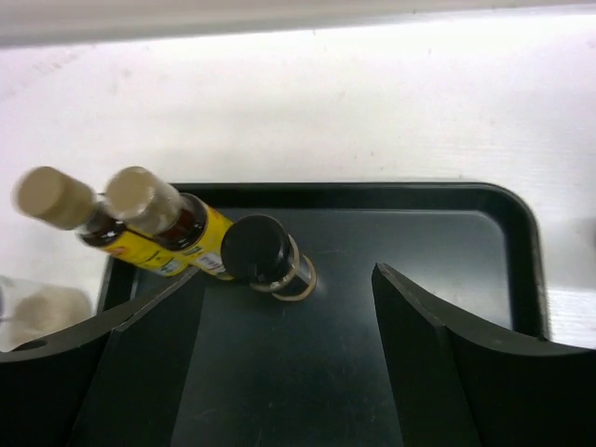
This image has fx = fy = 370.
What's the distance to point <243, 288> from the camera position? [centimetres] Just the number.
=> 31.1
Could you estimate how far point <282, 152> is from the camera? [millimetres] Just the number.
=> 342
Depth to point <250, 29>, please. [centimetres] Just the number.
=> 39.7
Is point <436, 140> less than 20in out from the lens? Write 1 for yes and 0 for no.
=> 1
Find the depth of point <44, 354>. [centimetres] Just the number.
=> 6.5
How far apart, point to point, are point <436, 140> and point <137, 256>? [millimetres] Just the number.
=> 260
